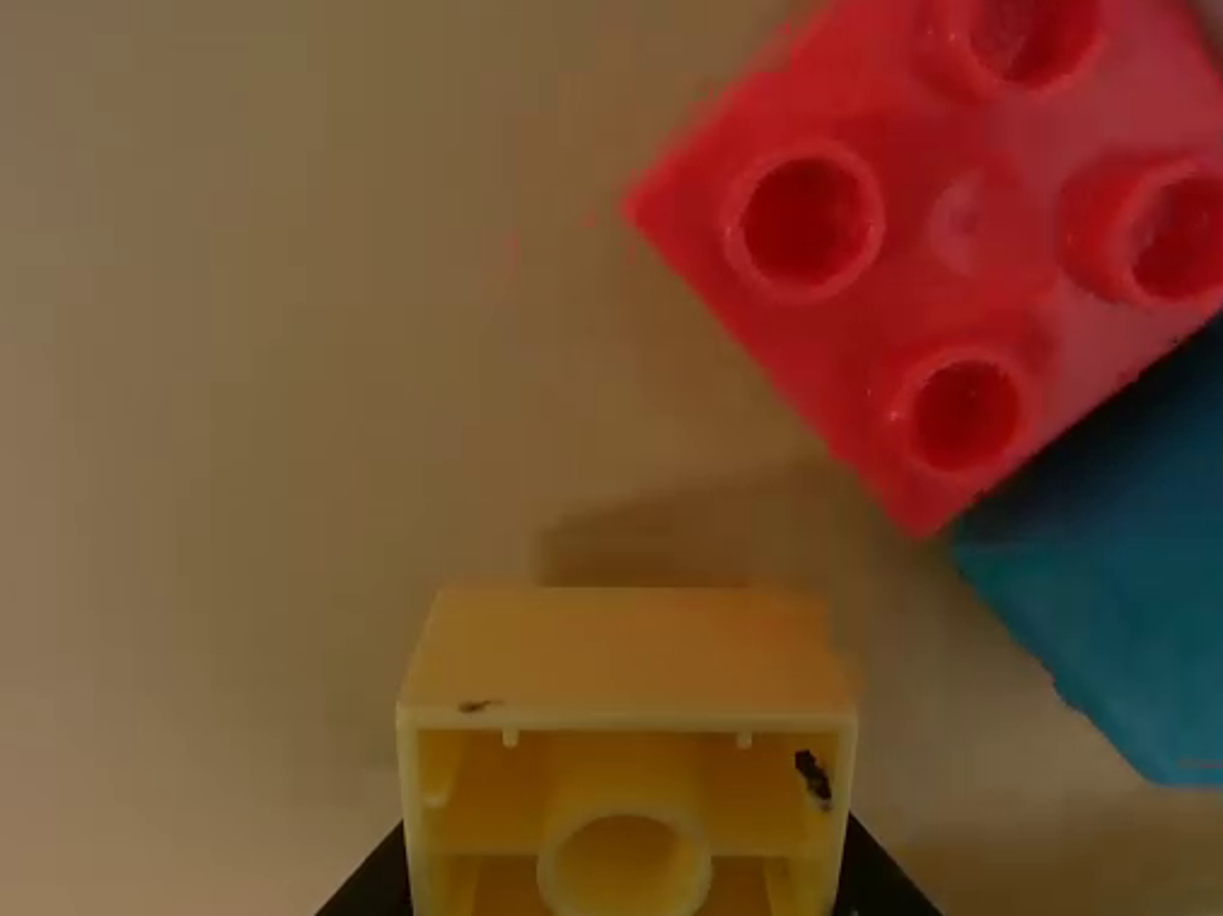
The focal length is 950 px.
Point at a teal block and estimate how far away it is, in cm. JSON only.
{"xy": [1202, 547], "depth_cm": 6.2}
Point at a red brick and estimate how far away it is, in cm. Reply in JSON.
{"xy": [984, 209], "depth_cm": 5.7}
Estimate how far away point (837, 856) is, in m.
0.070
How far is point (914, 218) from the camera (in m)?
0.058
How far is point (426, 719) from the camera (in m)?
0.066
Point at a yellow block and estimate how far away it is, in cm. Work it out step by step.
Position in the image: (627, 670)
Edges: (404, 832), (844, 832)
Apparent span = 844 - 404 = 440 px
True span ~ 3.2 cm
Distance = focal length * true span / apparent span = 950 * 3.2 / 440 = 6.9 cm
